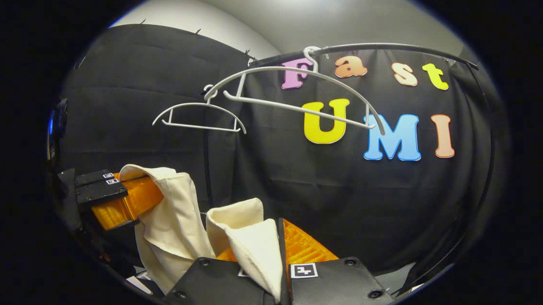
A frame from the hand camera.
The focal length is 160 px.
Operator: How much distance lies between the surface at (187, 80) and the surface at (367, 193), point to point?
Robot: Straight line: 134.7cm.
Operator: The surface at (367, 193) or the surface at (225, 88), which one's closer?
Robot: The surface at (367, 193), I think.
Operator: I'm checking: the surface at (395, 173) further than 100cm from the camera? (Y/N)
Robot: N
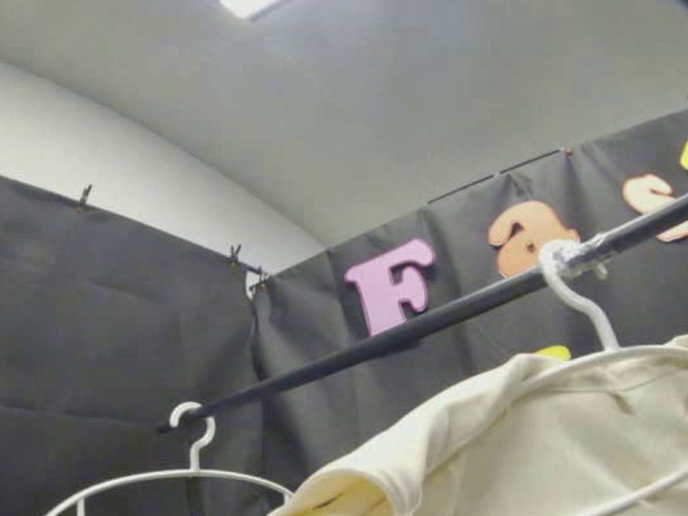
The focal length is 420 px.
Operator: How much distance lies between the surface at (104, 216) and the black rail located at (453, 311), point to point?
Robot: Straight line: 117.1cm.
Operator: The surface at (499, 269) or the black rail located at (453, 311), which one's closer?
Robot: The black rail located at (453, 311), I think.
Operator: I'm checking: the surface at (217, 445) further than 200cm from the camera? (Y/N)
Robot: N
